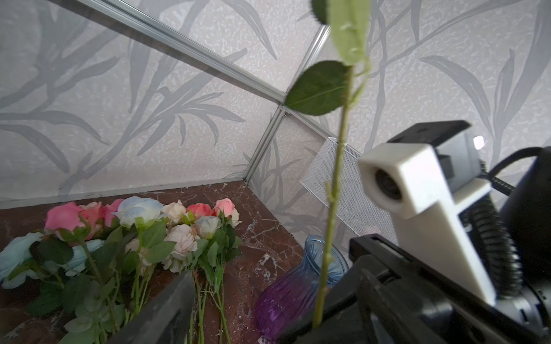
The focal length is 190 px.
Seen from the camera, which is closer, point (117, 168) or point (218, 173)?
point (117, 168)

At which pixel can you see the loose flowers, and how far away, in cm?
(134, 226), 37.7 cm

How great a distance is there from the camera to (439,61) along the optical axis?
552 millimetres

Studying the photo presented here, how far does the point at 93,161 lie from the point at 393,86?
852mm

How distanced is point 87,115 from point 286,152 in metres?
0.62

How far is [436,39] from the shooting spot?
553mm

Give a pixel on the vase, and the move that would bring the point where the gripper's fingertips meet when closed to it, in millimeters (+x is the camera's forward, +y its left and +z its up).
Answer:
[286, 300], offset (299, -25, -196)

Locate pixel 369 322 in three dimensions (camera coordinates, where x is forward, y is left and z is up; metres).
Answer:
(0.082, -0.040, -0.060)

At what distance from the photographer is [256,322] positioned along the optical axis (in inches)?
16.99

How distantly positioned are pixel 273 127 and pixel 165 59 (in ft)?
1.57

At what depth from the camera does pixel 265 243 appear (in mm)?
643

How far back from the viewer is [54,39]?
1.024ft

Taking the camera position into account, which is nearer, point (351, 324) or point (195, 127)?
point (351, 324)

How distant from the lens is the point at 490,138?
503mm

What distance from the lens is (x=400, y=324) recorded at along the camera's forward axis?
0.203ft

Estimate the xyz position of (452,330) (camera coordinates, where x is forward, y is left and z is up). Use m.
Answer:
(0.096, -0.089, -0.075)

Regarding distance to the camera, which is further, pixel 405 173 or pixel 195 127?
pixel 195 127

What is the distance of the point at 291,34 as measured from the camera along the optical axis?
2.096 ft

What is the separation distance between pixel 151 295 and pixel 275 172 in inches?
23.58
